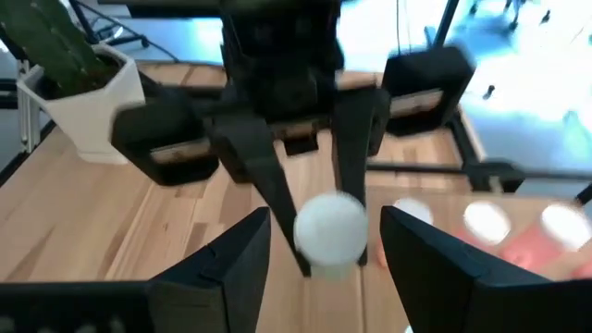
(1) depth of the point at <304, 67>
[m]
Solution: 0.16 m.
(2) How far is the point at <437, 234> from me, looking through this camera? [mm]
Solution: 80 mm.
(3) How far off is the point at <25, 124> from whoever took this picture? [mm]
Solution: 503 mm.
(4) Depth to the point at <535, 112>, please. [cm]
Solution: 197 cm.
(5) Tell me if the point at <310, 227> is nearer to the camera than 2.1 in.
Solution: No.
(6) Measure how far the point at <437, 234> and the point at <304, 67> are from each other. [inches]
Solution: 5 in.
